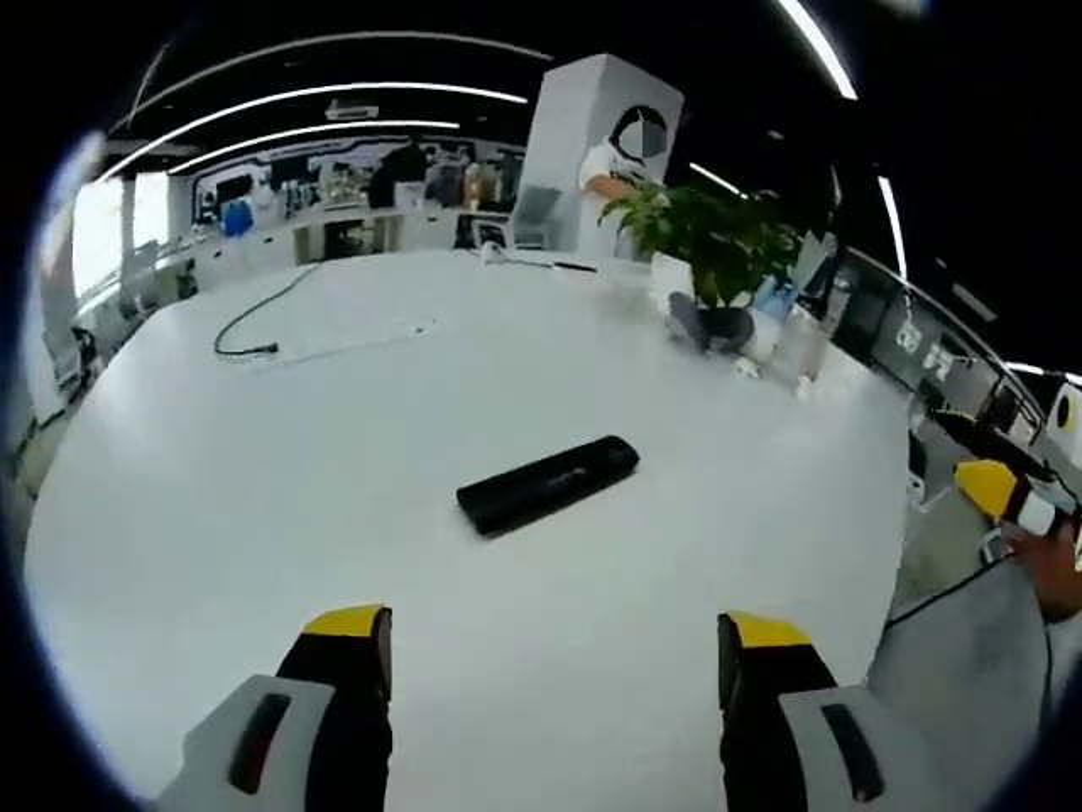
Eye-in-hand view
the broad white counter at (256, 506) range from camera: 0.184 m
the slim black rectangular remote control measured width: 0.039 m
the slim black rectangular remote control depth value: 0.250 m
